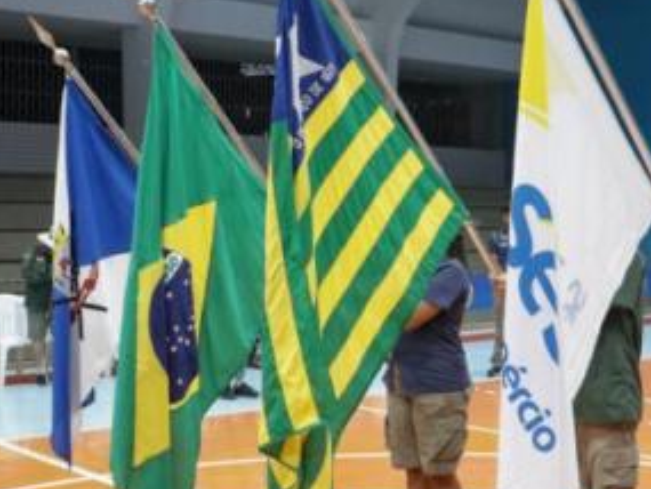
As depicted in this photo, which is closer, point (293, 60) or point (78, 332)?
point (293, 60)

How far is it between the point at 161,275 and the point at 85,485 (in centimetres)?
314

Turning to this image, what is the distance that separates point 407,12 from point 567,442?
19428mm

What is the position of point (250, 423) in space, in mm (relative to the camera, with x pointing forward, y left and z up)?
(11036, 688, -1650)

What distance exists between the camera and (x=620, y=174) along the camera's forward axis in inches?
185

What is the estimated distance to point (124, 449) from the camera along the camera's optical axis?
18.4ft

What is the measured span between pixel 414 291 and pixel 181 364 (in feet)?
4.27

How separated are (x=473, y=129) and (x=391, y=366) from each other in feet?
77.8

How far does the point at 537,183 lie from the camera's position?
4699 millimetres

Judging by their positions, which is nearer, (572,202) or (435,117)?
(572,202)

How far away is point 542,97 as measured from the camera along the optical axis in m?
4.74

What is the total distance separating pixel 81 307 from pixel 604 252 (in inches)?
129

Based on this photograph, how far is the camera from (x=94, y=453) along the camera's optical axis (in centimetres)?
965

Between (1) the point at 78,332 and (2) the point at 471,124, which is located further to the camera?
(2) the point at 471,124

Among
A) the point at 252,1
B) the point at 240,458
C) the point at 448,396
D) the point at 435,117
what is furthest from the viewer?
the point at 435,117

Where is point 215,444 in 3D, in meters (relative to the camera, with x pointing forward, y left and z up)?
(9.97, 0.90, -1.66)

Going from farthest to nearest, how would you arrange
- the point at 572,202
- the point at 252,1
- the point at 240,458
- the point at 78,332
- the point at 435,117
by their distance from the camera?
the point at 435,117
the point at 252,1
the point at 240,458
the point at 78,332
the point at 572,202

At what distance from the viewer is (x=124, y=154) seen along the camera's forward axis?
6.92 m

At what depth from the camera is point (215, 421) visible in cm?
1111

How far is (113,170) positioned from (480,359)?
962 cm

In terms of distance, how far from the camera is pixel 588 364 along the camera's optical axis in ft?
15.3

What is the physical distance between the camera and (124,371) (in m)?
5.67

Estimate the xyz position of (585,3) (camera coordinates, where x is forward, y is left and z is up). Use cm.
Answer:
(2674, -588, 545)
